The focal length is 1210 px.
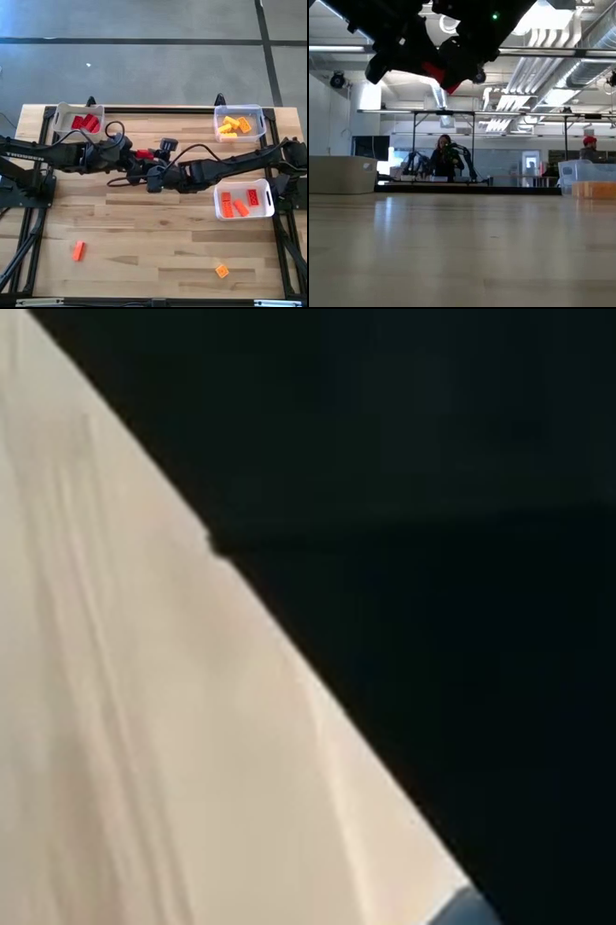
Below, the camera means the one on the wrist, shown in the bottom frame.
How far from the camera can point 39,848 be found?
0.924ft

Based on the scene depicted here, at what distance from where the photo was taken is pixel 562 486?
58 millimetres

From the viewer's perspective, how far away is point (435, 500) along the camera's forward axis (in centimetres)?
6.0

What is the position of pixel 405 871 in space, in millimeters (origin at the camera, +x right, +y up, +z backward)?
(27, -69, -327)

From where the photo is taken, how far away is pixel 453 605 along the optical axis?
0.063m

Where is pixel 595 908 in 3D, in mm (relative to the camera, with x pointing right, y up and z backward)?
(18, -18, -73)

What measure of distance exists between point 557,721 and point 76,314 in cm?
3.1

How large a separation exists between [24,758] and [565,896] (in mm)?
232

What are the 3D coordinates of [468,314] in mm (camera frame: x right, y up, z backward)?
(7, 13, -54)

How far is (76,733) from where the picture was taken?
300 millimetres

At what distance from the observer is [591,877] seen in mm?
72

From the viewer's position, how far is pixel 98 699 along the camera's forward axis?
0.307m

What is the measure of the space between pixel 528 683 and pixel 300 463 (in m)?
0.017

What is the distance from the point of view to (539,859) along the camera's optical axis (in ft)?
0.235

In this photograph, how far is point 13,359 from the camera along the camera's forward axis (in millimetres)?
342
